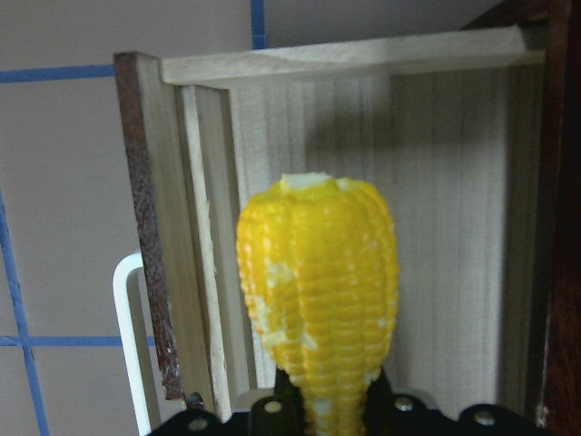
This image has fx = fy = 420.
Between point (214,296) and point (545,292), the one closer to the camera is point (545,292).
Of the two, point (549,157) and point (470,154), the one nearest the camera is point (549,157).
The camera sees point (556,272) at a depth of 5 in.
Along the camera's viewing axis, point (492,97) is 8 in out.
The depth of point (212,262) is 8 in.
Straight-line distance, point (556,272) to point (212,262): 5 in.
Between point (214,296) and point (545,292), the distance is 5 in.
